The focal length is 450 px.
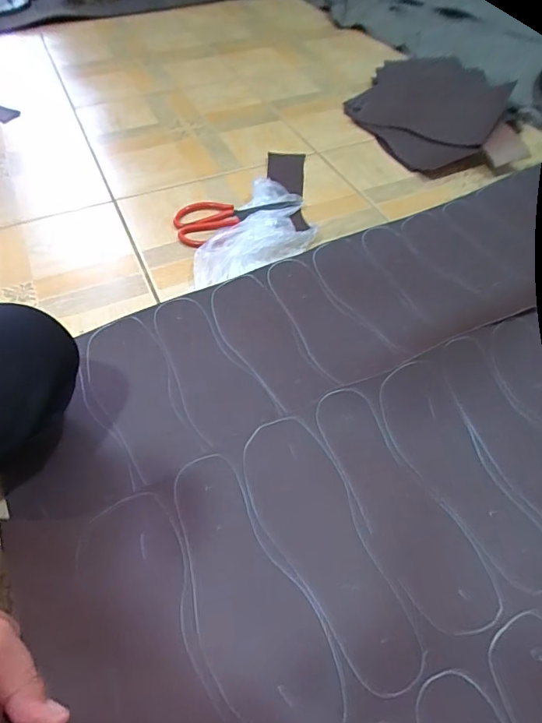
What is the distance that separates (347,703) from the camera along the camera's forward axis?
0.32 metres

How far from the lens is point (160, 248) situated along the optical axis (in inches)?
27.21

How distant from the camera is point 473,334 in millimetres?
533

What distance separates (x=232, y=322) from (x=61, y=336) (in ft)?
0.70

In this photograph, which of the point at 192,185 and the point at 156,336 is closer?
the point at 156,336

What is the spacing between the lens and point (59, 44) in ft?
3.96

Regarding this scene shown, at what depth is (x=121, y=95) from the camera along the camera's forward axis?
103.0cm

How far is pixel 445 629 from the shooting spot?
0.37 meters

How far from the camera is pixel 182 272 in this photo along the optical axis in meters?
0.66

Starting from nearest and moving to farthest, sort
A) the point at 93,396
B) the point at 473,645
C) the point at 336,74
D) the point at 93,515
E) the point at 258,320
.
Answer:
the point at 473,645 → the point at 93,515 → the point at 93,396 → the point at 258,320 → the point at 336,74

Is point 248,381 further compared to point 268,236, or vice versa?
point 268,236

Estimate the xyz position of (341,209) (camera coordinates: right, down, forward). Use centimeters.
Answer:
(11.6, -25.0, 73.9)

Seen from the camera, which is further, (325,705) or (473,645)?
(473,645)

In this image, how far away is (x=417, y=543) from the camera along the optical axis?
411 mm

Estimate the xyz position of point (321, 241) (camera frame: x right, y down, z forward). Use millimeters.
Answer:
(76, -182, 683)

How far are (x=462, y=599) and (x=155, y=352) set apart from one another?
41.6cm

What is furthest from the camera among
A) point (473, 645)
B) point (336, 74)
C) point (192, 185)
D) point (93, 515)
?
point (336, 74)

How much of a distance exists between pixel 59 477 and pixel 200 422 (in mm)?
154

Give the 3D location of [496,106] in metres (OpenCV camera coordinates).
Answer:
(0.408, -0.462, 0.813)

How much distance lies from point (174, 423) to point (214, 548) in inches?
5.86

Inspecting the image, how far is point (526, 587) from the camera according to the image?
1.309 feet

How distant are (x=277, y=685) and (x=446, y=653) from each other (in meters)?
0.14

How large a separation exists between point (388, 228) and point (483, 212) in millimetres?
173
